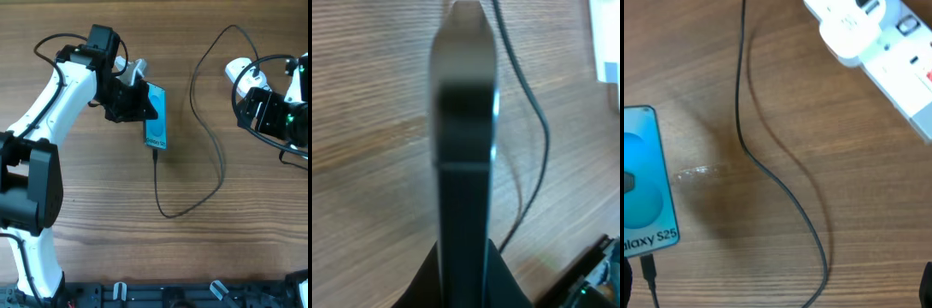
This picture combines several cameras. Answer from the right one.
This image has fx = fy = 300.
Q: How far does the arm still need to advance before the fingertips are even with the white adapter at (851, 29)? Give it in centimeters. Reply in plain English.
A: The along-axis distance from the fingertips to the white adapter at (851, 29) works out to 21.9 cm.
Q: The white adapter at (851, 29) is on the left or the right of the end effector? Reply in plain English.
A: From the hand's current position, the white adapter at (851, 29) is to the right.
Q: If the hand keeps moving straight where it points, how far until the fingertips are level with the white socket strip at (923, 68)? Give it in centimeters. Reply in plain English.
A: Depth-wise, along the approach, the white socket strip at (923, 68) lies in front of the fingers by 21.4 cm.
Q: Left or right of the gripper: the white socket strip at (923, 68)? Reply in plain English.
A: From the hand's current position, the white socket strip at (923, 68) is to the right.
